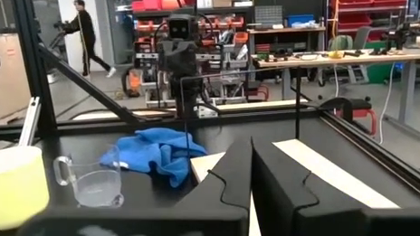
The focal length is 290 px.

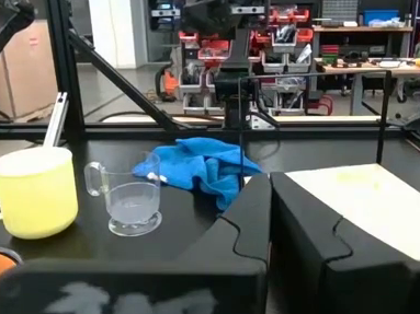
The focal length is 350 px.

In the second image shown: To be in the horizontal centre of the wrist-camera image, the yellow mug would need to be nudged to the right.
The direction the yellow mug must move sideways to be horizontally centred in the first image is right.
